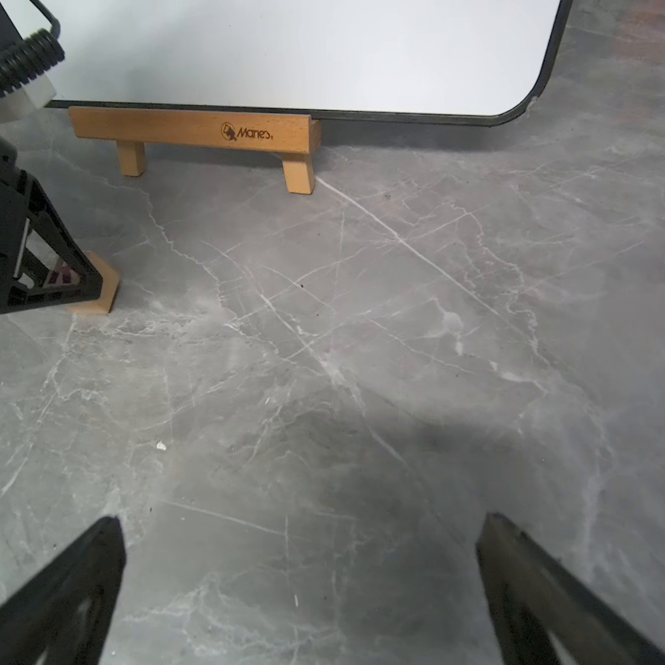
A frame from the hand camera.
Would you say the wooden stand seen at [196, 133] is left or right of the gripper?
=> Left
How far is the wooden stand seen at [196, 133] displaced vertically from the end effector's aim, in the end effector frame? (in cm)
=> Up 8.3 cm
How far past the fingertips, in the pointing direction, is the wooden stand seen at [196, 133]? (in cm)
=> 21.9 cm
